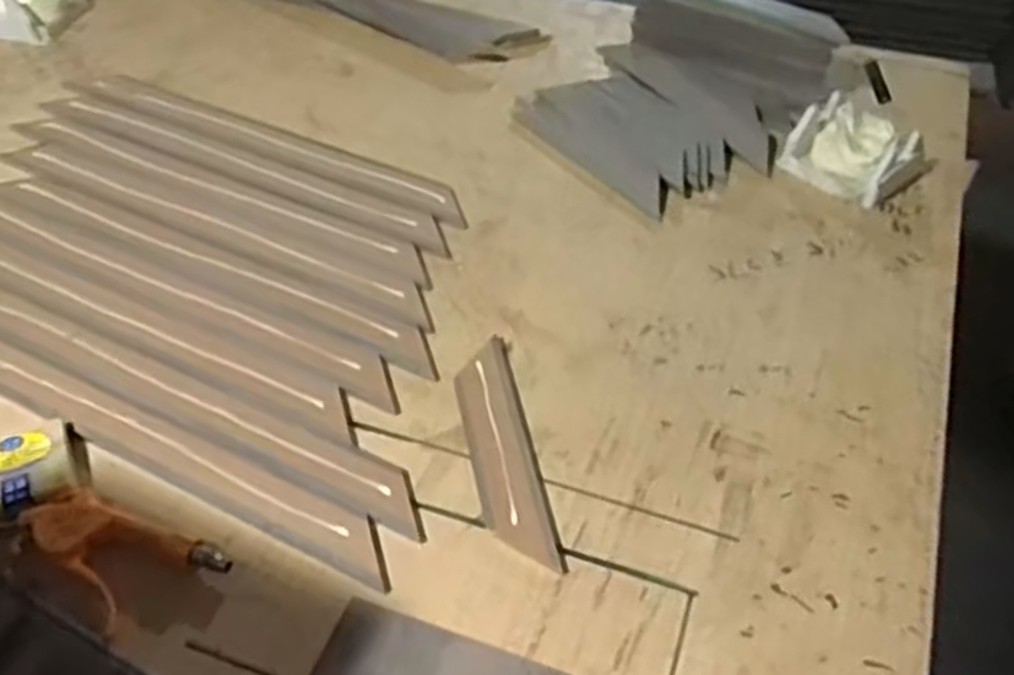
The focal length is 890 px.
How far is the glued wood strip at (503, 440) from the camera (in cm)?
68.6
